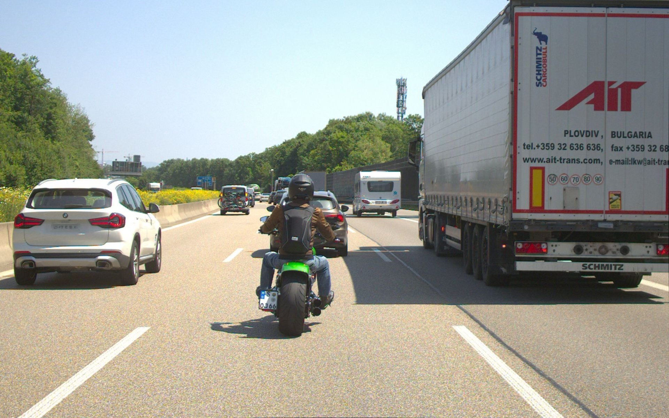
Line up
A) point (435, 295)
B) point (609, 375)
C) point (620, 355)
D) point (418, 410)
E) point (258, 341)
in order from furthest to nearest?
1. point (435, 295)
2. point (258, 341)
3. point (620, 355)
4. point (609, 375)
5. point (418, 410)

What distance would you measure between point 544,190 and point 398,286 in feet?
12.6

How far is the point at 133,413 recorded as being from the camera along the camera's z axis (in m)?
7.95

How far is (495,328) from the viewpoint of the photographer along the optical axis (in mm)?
12873

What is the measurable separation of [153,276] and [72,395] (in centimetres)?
1160

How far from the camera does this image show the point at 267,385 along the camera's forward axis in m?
9.23

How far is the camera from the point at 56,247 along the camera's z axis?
17.2m

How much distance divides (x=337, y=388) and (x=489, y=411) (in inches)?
53.9

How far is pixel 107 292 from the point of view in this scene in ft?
56.9

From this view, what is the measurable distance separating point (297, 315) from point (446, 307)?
4343mm

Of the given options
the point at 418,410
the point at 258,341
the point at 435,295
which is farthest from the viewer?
the point at 435,295

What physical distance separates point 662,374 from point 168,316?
6.30 m

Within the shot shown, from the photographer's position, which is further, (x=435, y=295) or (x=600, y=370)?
(x=435, y=295)

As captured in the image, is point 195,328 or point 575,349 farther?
point 195,328

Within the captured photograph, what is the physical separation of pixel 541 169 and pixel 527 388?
672cm

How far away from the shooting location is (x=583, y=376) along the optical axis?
9.77 meters

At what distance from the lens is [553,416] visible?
7.96m

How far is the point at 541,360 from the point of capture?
10827mm

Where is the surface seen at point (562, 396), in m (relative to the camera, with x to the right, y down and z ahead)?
(1.70, 1.41, 8.81)

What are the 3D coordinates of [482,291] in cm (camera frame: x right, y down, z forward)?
(223, 128, 1769)

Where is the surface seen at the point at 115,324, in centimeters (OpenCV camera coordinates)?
(-239, 132, 1318)

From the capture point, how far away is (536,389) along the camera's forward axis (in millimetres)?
9112

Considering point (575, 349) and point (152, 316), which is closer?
point (575, 349)
